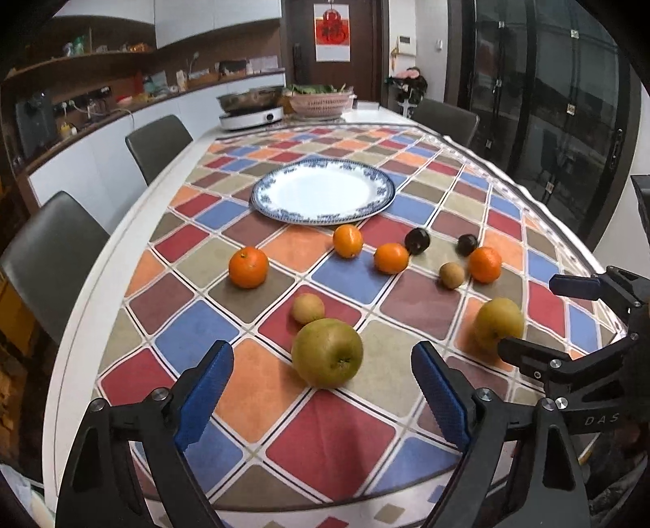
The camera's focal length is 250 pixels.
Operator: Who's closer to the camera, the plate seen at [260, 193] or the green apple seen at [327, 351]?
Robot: green apple
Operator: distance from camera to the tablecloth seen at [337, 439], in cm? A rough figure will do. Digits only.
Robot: 15
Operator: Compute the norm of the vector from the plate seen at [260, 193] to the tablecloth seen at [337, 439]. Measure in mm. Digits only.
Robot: 338
